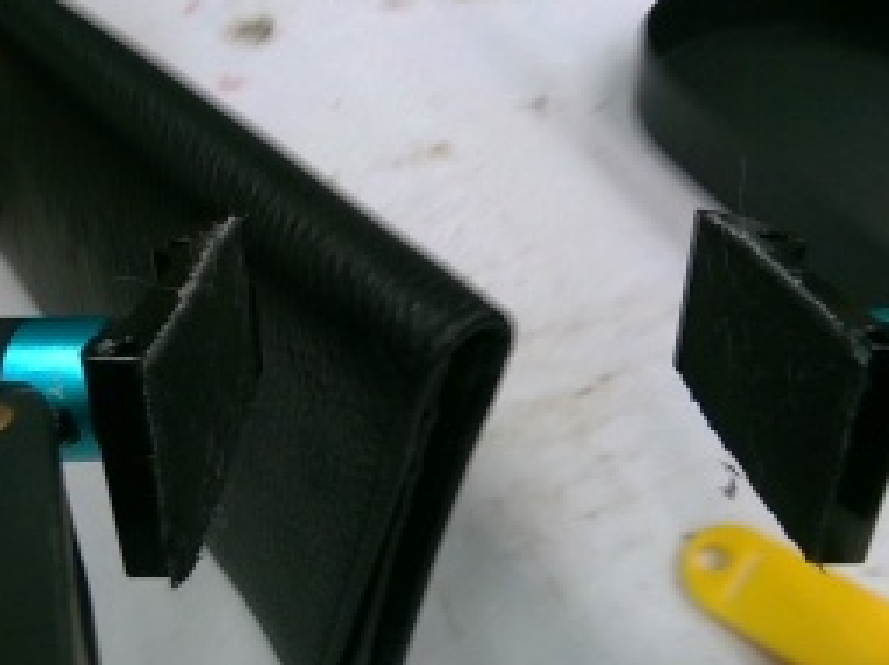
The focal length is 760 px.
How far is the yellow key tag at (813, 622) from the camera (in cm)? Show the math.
Physical size: about 1.9 cm
Endpoints: (791, 663), (836, 580)
Size in pixels = sqrt((836 - 791)^2 + (663 - 580)^2) = 94 px
Depth = focal length * physical size / size in pixels = 760 * 1.9 / 94 = 15.4 cm
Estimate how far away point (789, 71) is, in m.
0.31
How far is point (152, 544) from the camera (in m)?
0.08
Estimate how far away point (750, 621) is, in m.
0.15
